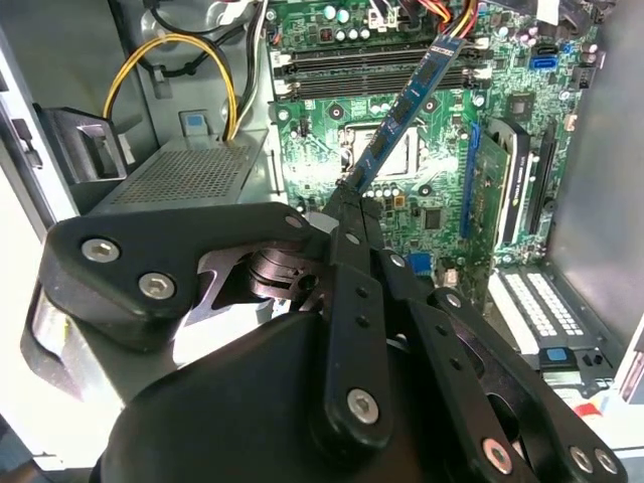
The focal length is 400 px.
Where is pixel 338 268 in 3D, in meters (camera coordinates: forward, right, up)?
(0.099, 0.005, -0.007)

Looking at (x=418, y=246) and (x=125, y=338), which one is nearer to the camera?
(x=125, y=338)

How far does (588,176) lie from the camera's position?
1.037 feet

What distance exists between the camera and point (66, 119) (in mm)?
188

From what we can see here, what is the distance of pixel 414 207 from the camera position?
0.365 m

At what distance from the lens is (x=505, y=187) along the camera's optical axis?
0.276m

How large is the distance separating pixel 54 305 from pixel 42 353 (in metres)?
0.017

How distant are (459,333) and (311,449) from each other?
0.063m

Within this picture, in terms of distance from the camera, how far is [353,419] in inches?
2.37

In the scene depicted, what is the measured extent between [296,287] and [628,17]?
30.1 centimetres

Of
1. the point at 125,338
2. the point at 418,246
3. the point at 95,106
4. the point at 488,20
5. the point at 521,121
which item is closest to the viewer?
the point at 125,338

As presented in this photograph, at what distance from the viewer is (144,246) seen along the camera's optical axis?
7.9cm

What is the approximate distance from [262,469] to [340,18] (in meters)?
0.294

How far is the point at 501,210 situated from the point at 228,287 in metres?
0.239

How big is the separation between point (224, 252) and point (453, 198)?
0.306 metres

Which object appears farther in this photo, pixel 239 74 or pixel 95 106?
pixel 239 74

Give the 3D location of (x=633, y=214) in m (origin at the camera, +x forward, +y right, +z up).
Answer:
(0.271, 0.215, 0.017)

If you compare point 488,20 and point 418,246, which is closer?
point 488,20

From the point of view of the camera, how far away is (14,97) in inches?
6.85

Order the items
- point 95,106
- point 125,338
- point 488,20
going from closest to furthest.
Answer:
point 125,338, point 95,106, point 488,20

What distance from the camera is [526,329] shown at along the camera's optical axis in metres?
0.325

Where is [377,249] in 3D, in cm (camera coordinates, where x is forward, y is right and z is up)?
(13.4, 1.9, -0.3)

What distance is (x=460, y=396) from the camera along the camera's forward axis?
0.074m
